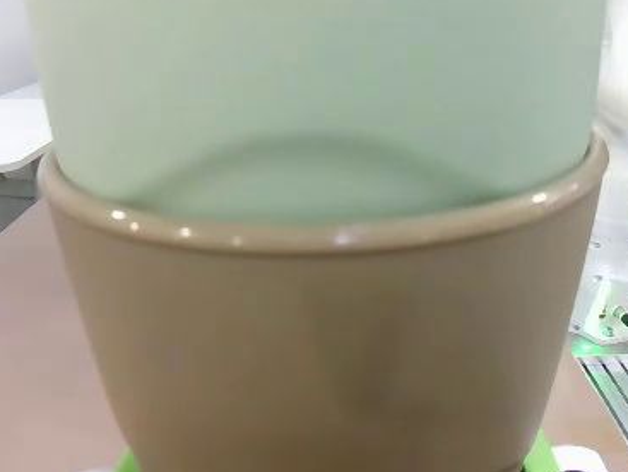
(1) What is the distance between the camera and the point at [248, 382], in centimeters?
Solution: I'd estimate 6.9 centimeters.
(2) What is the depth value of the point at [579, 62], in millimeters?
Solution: Its depth is about 65 millimeters.
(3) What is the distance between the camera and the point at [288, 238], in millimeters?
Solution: About 61 millimeters.
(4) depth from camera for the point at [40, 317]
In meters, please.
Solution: Somewhere near 0.517 meters.
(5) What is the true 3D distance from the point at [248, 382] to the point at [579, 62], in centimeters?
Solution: They're about 5.2 centimeters apart.
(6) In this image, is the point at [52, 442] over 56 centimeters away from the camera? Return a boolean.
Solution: false
